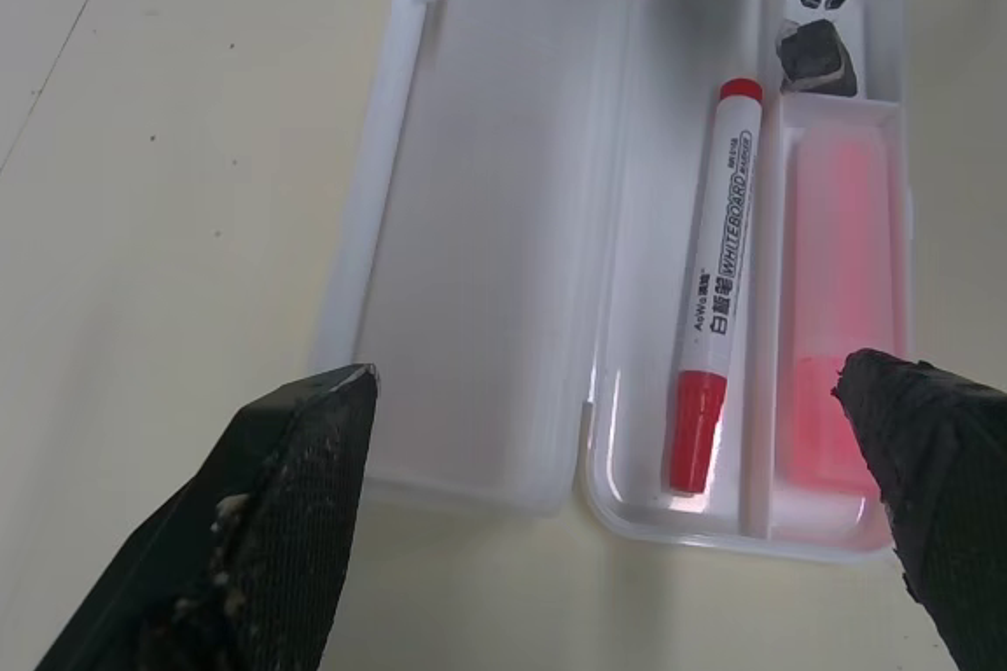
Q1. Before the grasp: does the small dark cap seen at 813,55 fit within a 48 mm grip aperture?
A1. yes

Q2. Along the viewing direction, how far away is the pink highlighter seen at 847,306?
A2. ~197 mm

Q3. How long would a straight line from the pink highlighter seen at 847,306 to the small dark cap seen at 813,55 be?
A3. ~84 mm

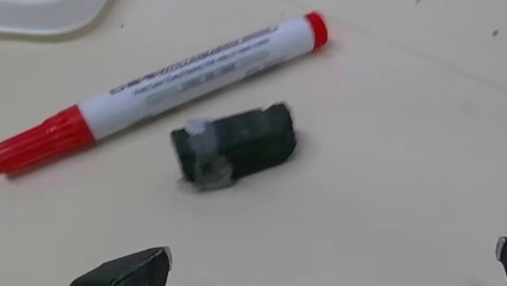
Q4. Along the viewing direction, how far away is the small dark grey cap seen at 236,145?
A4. ~145 mm

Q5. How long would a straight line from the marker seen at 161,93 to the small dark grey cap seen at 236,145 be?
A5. ~37 mm

